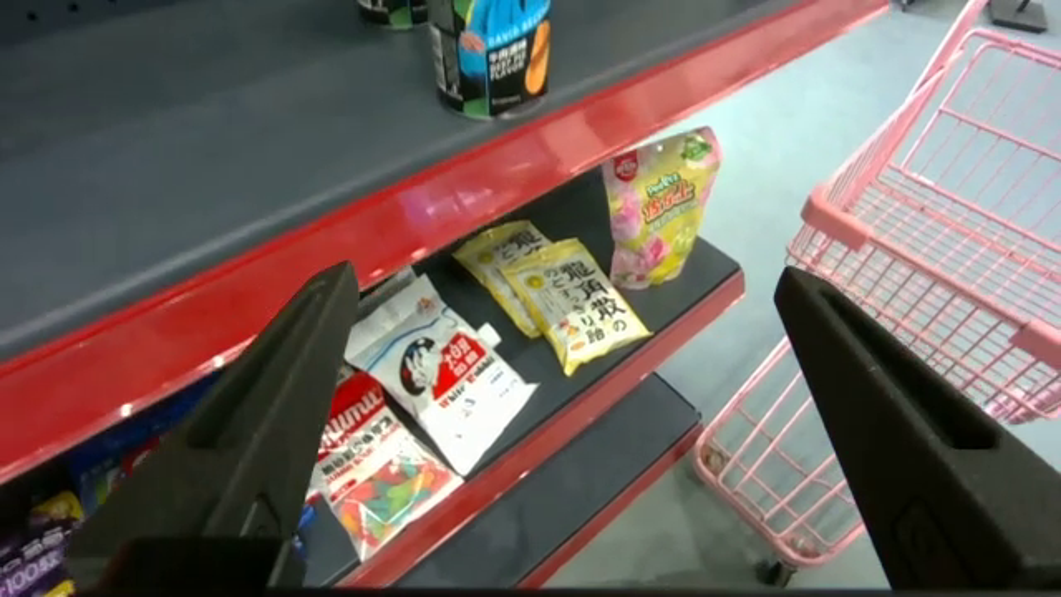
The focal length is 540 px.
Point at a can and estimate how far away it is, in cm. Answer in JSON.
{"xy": [488, 32], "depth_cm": 26.2}
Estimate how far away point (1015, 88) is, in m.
2.245
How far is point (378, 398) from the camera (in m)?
0.606
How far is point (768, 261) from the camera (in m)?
1.538
